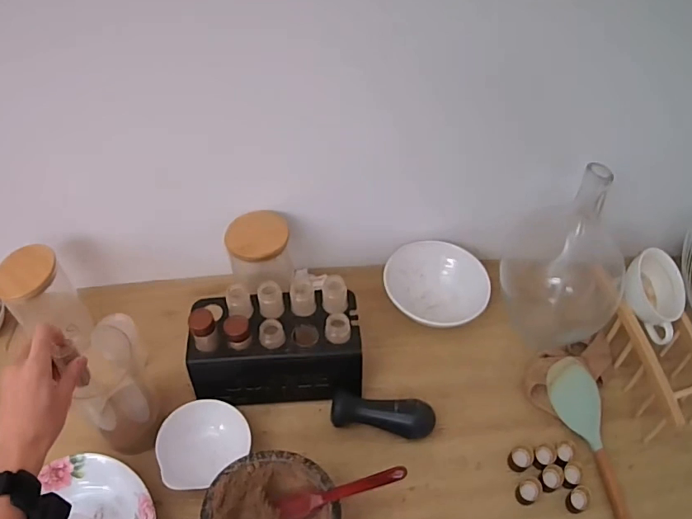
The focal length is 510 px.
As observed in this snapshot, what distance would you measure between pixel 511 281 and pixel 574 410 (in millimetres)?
186

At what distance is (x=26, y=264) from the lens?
0.590m

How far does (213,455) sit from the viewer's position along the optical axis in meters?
0.519

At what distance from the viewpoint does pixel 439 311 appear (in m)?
0.698

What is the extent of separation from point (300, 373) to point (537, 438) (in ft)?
1.038

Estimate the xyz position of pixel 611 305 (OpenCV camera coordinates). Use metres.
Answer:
(0.407, 0.052, 0.693)

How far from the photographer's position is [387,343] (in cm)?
71.1

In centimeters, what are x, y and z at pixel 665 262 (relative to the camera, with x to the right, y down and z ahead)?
(47.4, -1.6, 63.7)

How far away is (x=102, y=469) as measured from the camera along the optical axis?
20.44 inches

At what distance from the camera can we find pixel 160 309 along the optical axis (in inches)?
28.28

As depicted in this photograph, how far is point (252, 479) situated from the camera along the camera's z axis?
46.8 centimetres

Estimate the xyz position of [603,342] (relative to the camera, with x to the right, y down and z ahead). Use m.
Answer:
(0.382, 0.103, 0.668)

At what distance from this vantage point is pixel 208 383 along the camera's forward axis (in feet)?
1.938

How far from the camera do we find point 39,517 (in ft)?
1.115
